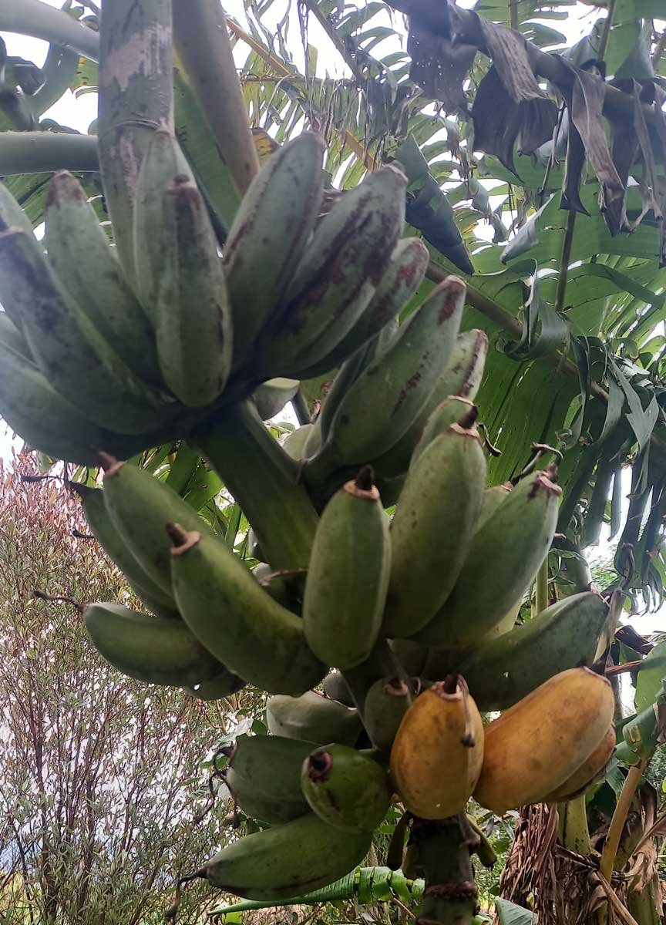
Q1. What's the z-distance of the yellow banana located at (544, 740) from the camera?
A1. Roughly 19.6 in

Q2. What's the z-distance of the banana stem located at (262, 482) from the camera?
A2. Roughly 22.6 in

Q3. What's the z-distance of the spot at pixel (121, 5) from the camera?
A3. Roughly 22.9 in

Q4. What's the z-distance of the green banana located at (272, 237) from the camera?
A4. Roughly 20.8 in

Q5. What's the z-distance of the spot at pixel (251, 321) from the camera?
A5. Roughly 21.4 in

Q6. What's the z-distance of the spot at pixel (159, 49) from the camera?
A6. Roughly 22.5 in

